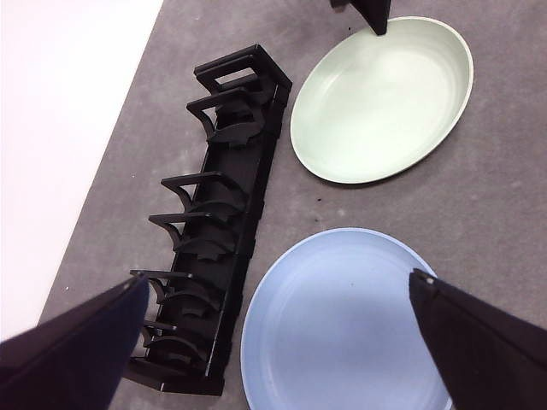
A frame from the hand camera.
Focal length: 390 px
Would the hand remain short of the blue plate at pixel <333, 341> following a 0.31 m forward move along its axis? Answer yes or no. no
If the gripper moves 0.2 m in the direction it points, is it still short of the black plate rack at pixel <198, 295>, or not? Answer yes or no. yes
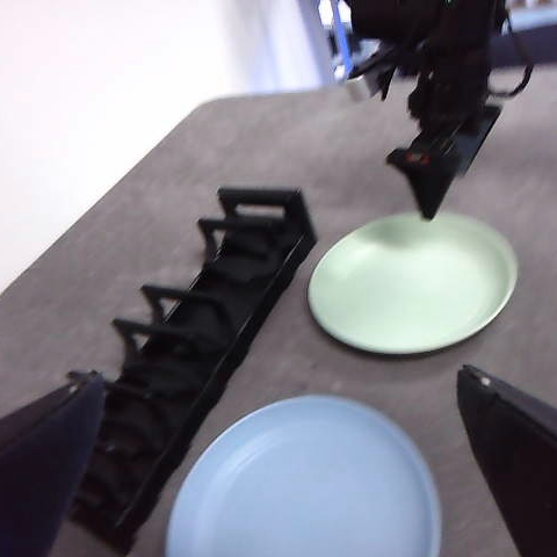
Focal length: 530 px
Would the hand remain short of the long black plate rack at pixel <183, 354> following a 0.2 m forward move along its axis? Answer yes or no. yes
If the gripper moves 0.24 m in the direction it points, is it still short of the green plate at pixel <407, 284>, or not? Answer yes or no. yes
